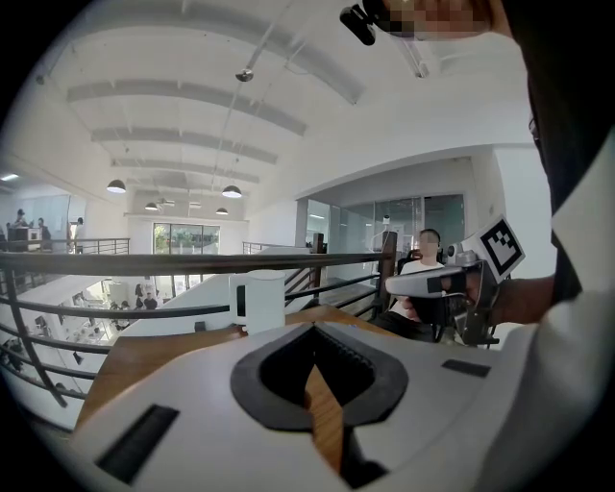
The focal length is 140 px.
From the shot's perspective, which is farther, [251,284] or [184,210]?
[184,210]

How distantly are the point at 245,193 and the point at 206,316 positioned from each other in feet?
18.557

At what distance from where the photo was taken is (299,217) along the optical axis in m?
3.737

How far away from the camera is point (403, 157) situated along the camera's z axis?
1368mm

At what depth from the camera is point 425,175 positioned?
2.503 metres

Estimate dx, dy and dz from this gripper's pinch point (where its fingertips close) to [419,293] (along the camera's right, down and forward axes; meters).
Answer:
(0.129, 0.004, 0.042)

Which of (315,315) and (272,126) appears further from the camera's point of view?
(272,126)

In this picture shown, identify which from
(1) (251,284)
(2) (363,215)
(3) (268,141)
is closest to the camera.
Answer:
(1) (251,284)

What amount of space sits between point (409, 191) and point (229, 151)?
478.0 centimetres

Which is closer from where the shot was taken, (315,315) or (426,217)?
(315,315)

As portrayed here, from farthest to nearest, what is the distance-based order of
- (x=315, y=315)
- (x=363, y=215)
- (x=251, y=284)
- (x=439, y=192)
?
(x=363, y=215) > (x=439, y=192) > (x=315, y=315) > (x=251, y=284)

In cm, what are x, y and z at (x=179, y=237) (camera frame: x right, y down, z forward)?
(-500.4, -39.5, 442.2)

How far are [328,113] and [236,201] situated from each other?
507.6 cm

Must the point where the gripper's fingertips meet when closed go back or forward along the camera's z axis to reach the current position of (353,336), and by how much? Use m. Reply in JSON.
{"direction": "back", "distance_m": 0.028}

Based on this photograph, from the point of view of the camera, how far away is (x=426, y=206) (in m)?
2.714

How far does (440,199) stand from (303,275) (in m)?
3.370

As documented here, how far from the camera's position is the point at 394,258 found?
1.620 metres

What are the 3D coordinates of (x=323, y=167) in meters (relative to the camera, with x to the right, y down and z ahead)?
(0.248, -1.507, 2.495)

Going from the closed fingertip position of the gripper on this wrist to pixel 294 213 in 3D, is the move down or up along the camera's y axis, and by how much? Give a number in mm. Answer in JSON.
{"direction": "up", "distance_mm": 944}

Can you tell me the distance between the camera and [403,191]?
2.978 metres

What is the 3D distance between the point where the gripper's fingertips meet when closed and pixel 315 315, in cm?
63.5

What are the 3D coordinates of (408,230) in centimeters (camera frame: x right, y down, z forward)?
(236.8, -43.2, 307.1)

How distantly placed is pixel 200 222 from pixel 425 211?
7.366m

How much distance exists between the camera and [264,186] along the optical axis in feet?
16.127

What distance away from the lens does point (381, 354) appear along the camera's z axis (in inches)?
2.22

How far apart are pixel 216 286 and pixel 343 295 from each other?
256.3 centimetres

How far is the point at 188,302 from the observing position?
63.13 inches
